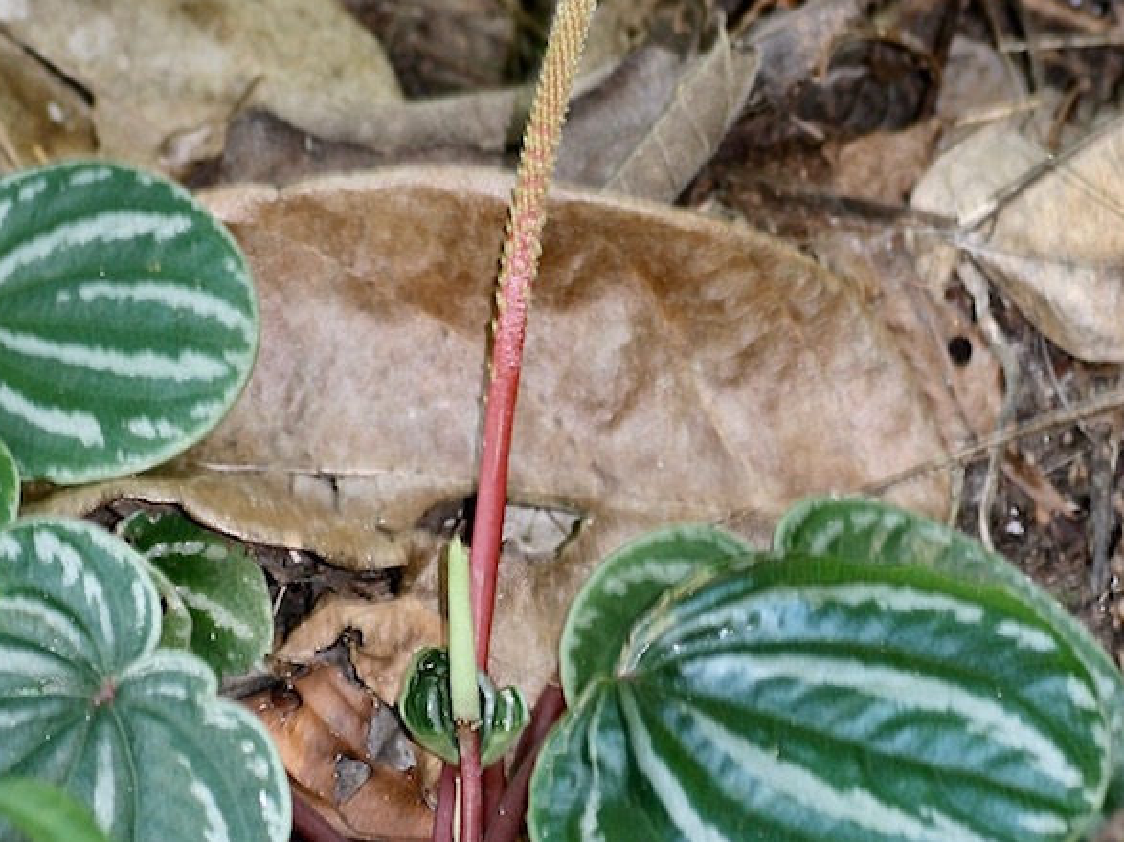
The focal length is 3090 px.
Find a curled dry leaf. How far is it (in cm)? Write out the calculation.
Position in the image: (598, 395)
Edge pixels: (251, 379), (950, 402)
Size in pixels = sqrt((950 - 251)^2 + (402 - 379)^2) = 699 px
Physical size: about 8.6 cm
Depth = focal length * physical size / size in pixels = 3090 * 8.6 / 699 = 38.0 cm
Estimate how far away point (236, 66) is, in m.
0.446
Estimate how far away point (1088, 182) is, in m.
0.389
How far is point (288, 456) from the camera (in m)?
0.379
